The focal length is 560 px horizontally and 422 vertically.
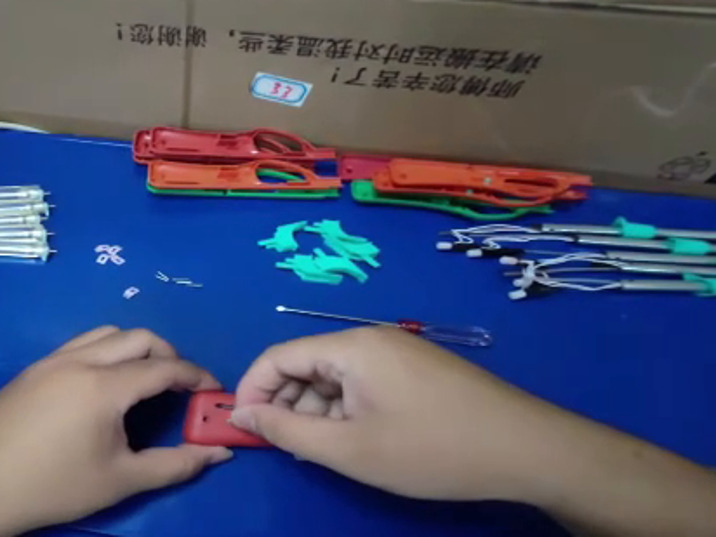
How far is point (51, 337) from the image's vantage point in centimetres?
30.3

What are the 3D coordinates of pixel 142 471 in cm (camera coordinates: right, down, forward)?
(-9.1, 11.8, 22.9)

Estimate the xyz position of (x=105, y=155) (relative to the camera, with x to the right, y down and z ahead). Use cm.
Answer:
(-20.6, -12.7, 43.1)

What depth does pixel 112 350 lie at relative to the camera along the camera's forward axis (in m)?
0.241

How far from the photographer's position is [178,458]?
24.9cm

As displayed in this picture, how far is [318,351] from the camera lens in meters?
0.242

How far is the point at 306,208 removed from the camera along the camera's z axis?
1.423 ft

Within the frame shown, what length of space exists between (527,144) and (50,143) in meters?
0.387

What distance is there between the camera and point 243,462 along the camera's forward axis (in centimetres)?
27.6

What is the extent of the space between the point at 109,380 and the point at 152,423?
58 millimetres

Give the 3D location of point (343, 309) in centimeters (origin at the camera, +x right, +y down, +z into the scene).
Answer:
(-1.0, 3.4, 37.1)

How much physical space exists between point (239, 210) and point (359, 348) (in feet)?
0.733

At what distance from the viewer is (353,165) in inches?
19.08

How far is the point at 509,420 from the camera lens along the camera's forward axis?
8.65 inches

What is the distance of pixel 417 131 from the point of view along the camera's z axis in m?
0.476

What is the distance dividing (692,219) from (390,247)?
0.238 metres

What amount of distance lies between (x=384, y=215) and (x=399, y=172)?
0.048 meters
